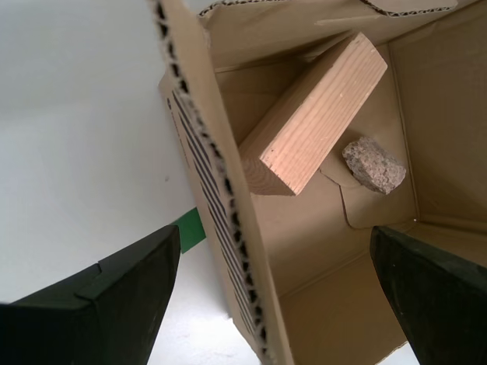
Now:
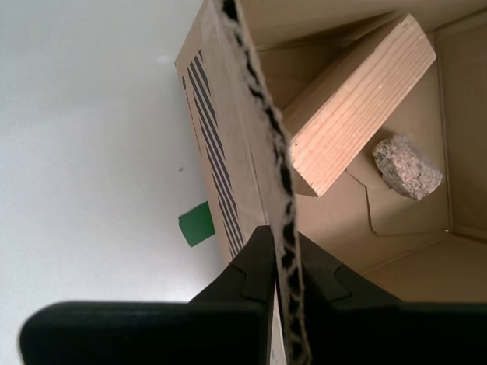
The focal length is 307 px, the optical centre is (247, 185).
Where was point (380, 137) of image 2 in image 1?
[349, 140]
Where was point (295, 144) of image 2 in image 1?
[271, 150]
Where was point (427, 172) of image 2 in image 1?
[392, 168]
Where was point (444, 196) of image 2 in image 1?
[410, 188]
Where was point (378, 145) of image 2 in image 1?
[347, 147]
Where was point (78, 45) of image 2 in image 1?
[69, 73]
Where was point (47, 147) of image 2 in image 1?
[44, 168]
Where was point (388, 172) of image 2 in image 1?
[358, 170]
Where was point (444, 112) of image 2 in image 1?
[403, 114]
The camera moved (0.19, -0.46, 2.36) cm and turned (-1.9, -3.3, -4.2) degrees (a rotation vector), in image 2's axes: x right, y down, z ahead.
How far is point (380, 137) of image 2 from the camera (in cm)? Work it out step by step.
Same point in image 1: (349, 140)
Lens distortion: small
With the camera's turn undone = (349, 140) rotated by (1.9, 3.3, 4.2) degrees = (373, 137)
Shift in x = 373 - 380 = -7 px, too small to triangulate
Depth by eye ≈ 29.2 cm
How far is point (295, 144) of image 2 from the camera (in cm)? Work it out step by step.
Same point in image 1: (271, 150)
Lens distortion: small
With the camera's turn undone = (271, 150) rotated by (1.9, 3.3, 4.2) degrees = (292, 142)
Shift in x = 292 - 295 = -3 px, too small to triangulate
Depth by eye ≈ 18.3 cm
